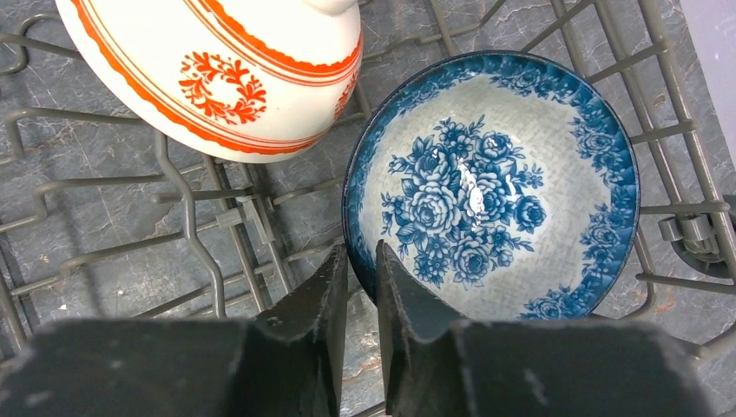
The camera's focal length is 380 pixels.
The difference in camera distance, the blue floral bowl at (495, 191) minus the red-white patterned bowl at (216, 79), is 67 millimeters.
The camera is separated from the spot at pixel (549, 261) by 171 millimeters.
The spot at pixel (257, 215) sits 183 millimeters from the camera.
The spot at pixel (389, 123) is at a depth of 145 millimeters.
The distance from the camera to the spot at pixel (119, 44) is 105 millimeters.
The additional distance from the camera to the spot at pixel (632, 121), beyond the spot at pixel (42, 226), is 58 millimeters.
The depth at the spot at pixel (129, 76) is 109 millimeters.
